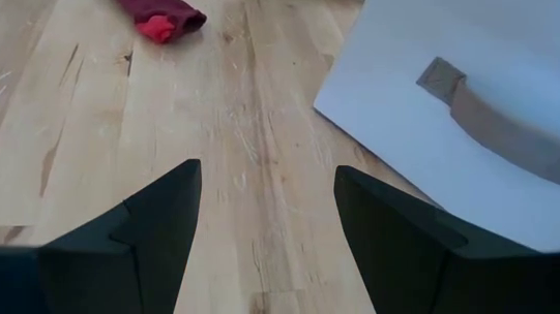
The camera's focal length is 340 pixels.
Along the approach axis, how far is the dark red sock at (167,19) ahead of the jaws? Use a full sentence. The gripper's remaining advance to be level with the dark red sock at (167,19) is 11.0 in.
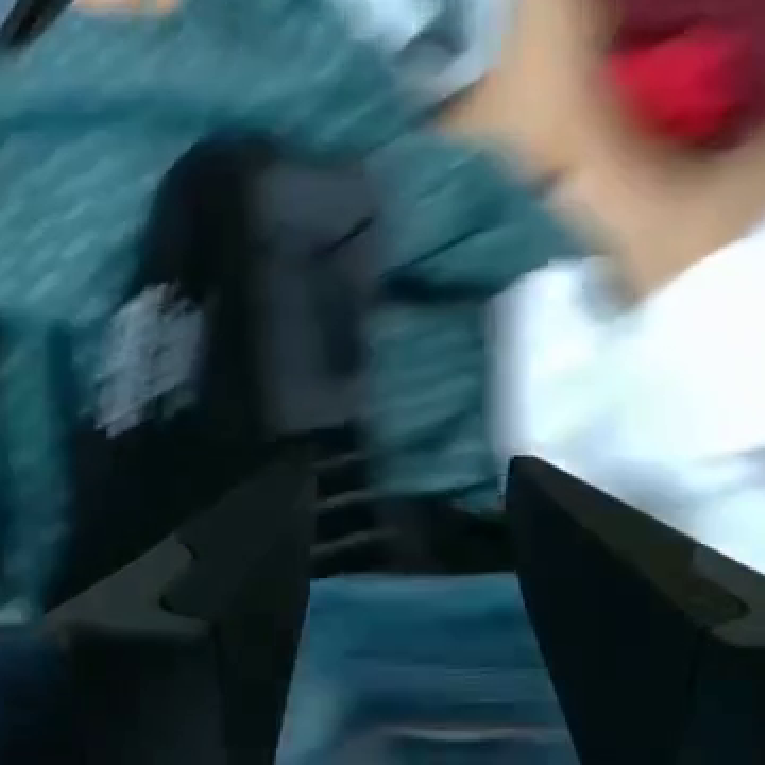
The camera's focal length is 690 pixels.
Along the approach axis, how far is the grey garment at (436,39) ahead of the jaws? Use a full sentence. The gripper's remaining advance to be level with the grey garment at (436,39) is 6.1 in.
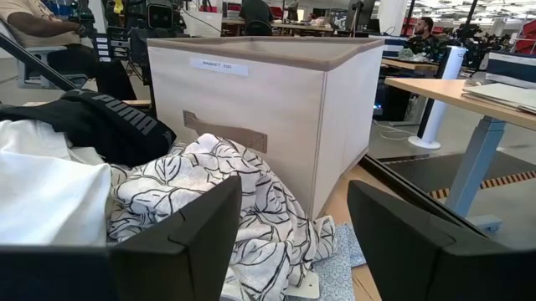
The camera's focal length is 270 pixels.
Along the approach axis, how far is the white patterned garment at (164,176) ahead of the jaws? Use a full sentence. The gripper's remaining advance to be level with the white patterned garment at (164,176) is 5.0 in.
